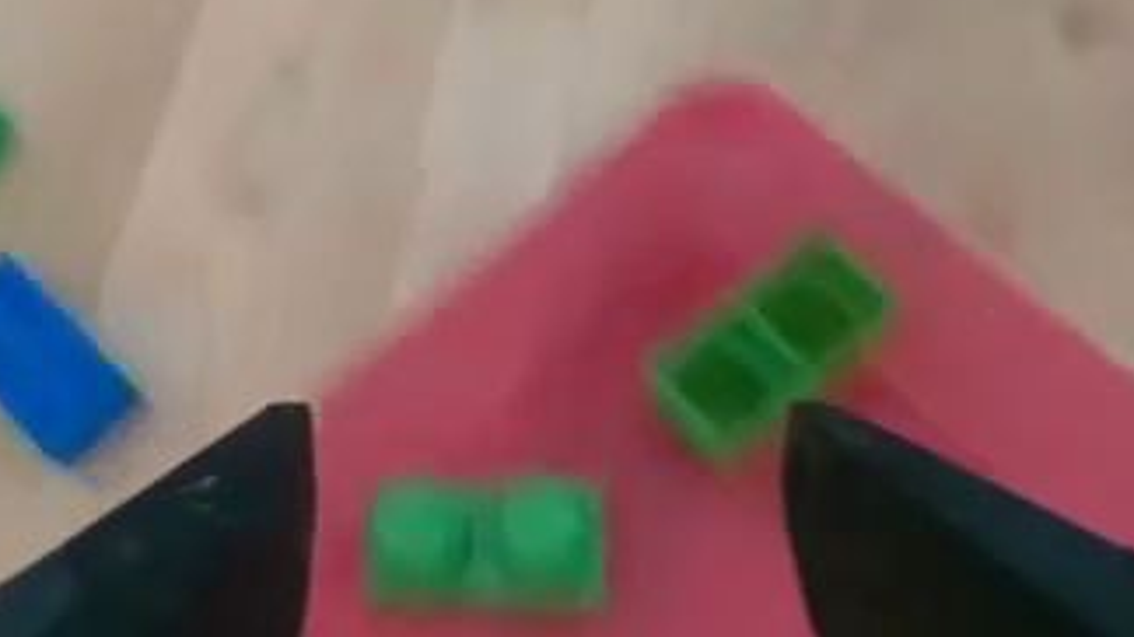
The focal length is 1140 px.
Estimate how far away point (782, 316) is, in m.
0.297
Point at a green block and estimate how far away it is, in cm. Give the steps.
Location: (488, 544)
Edges: (365, 546), (603, 546)
Size in the image = 603 - 365 = 238 px
True size ~ 5.8 cm
Distance from the camera = focal length * true size / size in the image = 1140 * 5.8 / 238 = 27.8 cm
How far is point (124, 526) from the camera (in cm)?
8.0
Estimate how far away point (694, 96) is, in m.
0.294
